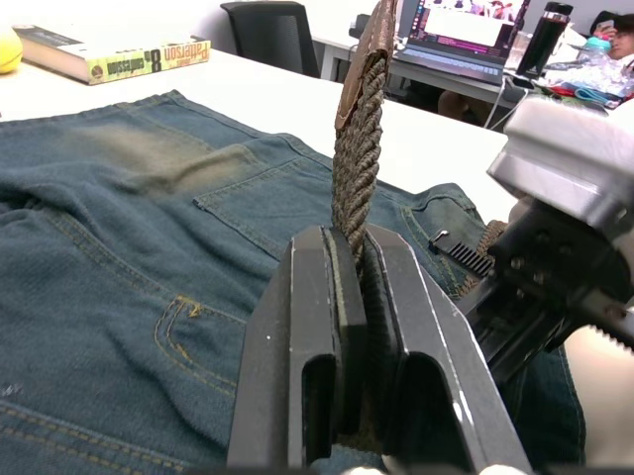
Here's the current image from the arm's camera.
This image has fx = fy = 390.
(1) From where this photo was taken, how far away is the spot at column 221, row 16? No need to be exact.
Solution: 34 in
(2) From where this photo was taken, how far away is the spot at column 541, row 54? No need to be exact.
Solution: 44 in
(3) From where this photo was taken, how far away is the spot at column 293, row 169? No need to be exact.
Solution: 15 in
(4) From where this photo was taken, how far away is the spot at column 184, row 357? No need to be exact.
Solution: 7 in
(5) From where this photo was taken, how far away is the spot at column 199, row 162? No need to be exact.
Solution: 14 in
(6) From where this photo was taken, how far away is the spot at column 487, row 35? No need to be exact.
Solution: 47 in
